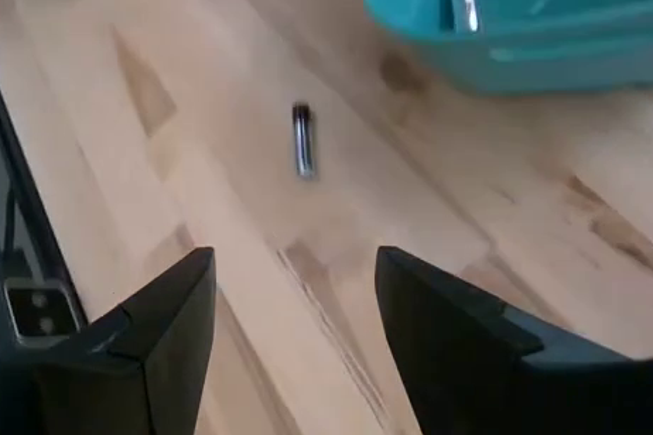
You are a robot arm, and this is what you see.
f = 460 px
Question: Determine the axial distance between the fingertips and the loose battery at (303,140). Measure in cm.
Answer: Approx. 15.8 cm.

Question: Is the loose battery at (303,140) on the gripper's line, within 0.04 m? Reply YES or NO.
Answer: YES.

